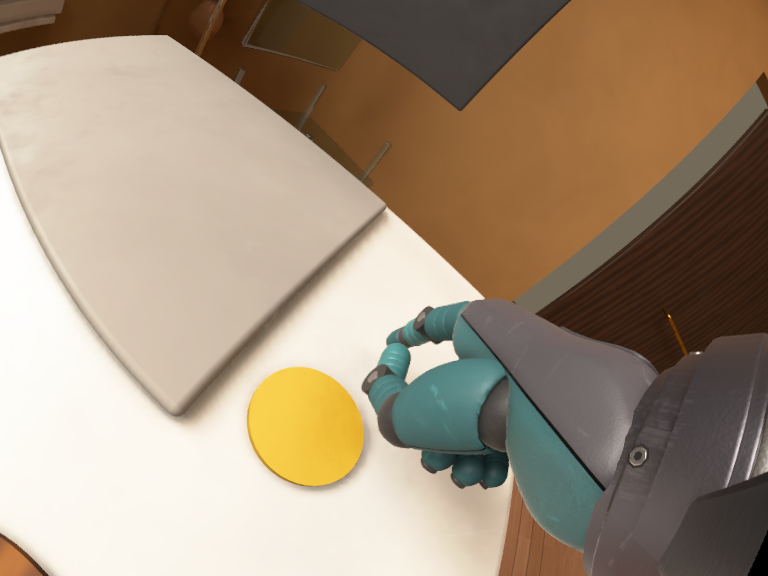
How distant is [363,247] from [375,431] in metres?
0.166

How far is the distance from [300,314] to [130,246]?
11.6cm

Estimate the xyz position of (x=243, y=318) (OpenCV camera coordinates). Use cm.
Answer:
(-7.7, 1.7, 16.3)

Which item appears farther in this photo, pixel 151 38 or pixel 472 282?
pixel 472 282

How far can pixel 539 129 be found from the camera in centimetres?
108.3

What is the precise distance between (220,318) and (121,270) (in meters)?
0.063

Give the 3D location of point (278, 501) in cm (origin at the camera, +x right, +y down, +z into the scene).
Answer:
(-5.1, 10.4, 12.4)

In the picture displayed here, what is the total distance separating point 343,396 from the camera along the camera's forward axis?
180 mm

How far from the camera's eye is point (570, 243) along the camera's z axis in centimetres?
127.5

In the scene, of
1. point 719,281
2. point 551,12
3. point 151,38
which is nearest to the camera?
point 551,12

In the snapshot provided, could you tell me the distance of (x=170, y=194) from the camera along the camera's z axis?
0.173m

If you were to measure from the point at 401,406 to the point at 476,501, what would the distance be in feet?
0.532

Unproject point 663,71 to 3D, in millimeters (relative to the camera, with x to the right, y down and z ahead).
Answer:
(1154, -894, 720)

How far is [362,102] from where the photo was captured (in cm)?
126.2

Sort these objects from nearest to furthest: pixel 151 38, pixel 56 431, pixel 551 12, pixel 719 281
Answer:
pixel 56 431, pixel 551 12, pixel 151 38, pixel 719 281

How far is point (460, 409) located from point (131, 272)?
0.167m

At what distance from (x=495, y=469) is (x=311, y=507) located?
0.093 m

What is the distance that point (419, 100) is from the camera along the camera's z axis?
1186mm

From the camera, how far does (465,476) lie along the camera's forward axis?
0.353 ft

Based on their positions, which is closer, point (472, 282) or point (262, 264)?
point (262, 264)

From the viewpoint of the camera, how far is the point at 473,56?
0.244 metres

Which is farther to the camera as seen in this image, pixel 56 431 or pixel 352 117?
pixel 352 117

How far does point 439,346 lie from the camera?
273mm
